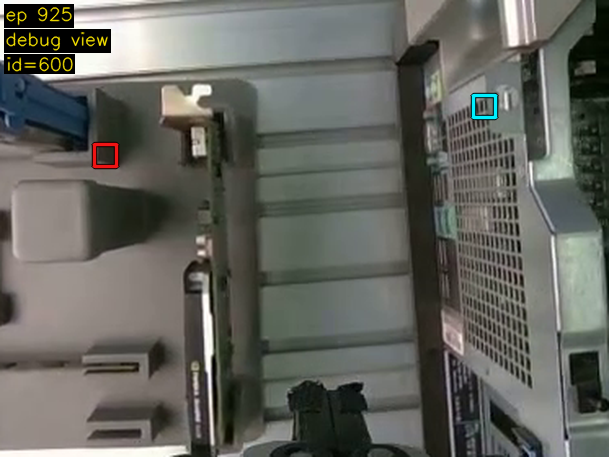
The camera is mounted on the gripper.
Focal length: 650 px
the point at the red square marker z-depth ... 33.4 centimetres.
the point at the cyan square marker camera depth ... 26.1 centimetres.
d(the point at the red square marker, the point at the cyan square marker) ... 19.2 centimetres.
